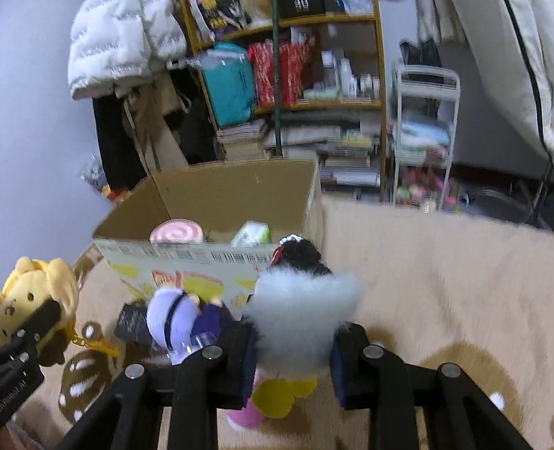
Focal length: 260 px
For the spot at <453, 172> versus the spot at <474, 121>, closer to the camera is the spot at <474, 121>.
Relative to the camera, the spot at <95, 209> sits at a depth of 1094 mm.
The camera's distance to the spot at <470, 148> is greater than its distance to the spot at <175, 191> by 602 mm.
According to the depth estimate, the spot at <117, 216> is 292 mm from the camera.
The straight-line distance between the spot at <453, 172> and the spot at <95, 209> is 1813 mm.
